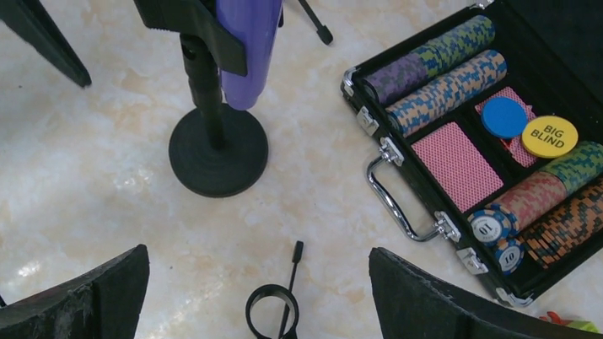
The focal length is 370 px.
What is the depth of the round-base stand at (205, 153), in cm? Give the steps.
True size ~ 10.9 cm
Edges: (169, 160), (267, 142)
Size in the image = sqrt((267 - 169)**2 + (160 - 142)**2) = 100 px
Depth = focal length * true size / size in the image = 370 * 10.9 / 100 = 40.3 cm
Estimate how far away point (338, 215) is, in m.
0.399
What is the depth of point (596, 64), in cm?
39.3
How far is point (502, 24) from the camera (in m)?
0.426
